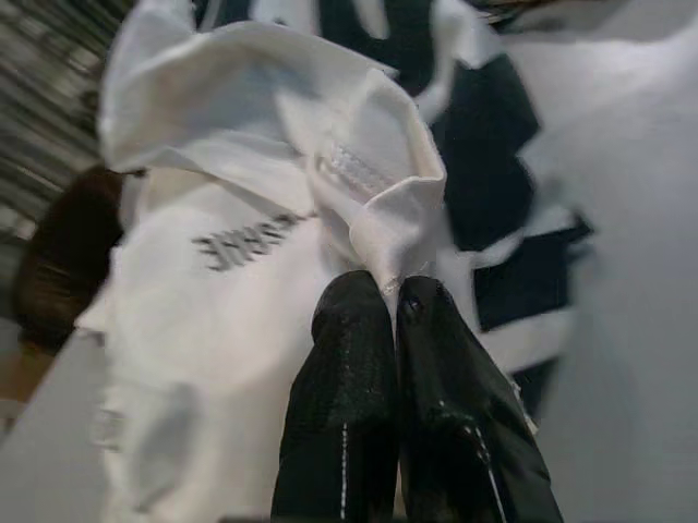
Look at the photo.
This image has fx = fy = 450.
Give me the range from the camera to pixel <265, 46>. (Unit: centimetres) Estimated at 16.8 centimetres.
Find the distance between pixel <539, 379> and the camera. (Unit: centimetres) About 14.2 centimetres.
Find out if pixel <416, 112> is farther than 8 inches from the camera no
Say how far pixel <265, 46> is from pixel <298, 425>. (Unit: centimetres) That's roughly 15.4 centimetres.
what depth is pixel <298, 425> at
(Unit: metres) About 0.062 metres from the camera.
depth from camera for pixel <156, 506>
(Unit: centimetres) 11.8 centimetres or so.
